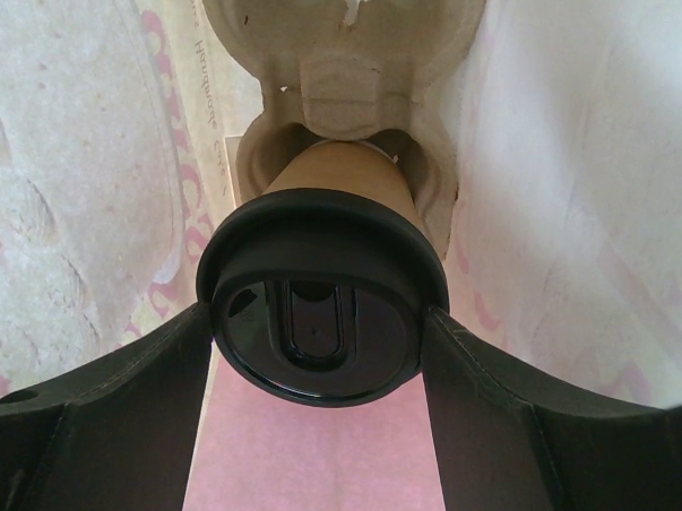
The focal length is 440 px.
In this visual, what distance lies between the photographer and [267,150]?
0.233 m

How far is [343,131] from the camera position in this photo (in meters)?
0.222

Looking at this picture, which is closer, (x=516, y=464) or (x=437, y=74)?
(x=516, y=464)

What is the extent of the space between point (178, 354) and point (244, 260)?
0.106 feet

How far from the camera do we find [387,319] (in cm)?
13.2

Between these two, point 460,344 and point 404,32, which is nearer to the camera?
point 460,344

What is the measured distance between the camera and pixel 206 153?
0.245 m

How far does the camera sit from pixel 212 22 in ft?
0.663

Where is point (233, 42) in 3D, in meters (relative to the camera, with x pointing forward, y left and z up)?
(0.205, 0.050, 0.099)

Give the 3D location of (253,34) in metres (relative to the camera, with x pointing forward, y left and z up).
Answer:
(0.203, 0.040, 0.102)

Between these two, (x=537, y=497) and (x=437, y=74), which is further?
(x=437, y=74)

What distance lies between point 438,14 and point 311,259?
13.9 centimetres

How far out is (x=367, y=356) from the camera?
14.1 centimetres

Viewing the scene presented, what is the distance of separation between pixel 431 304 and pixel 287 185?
0.205 ft

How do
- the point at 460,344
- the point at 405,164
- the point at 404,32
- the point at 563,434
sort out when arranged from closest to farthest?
the point at 563,434 < the point at 460,344 < the point at 404,32 < the point at 405,164

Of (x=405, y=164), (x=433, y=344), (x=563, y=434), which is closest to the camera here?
(x=563, y=434)

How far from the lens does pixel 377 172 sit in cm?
18.2

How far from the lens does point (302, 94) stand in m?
0.214

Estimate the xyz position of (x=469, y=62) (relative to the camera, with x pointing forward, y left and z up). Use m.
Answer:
(0.210, -0.061, 0.091)

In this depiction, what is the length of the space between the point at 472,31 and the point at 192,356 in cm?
18.0

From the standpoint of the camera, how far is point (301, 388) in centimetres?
15.2

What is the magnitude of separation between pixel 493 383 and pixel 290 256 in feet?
0.210

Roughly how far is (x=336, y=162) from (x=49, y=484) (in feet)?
0.473
